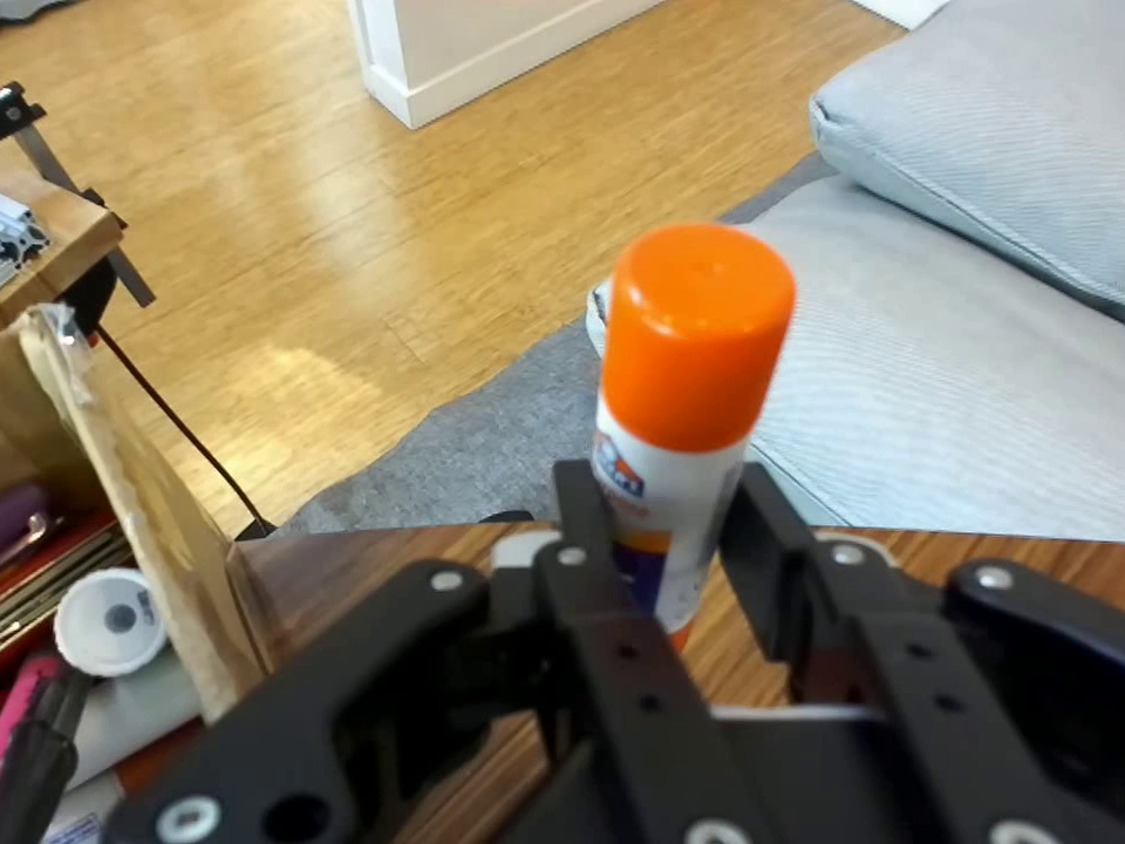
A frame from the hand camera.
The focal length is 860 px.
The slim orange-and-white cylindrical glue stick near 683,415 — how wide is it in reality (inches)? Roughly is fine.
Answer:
1 inch
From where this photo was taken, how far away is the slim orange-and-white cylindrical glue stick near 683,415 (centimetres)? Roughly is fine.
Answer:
About 13 centimetres from the camera.
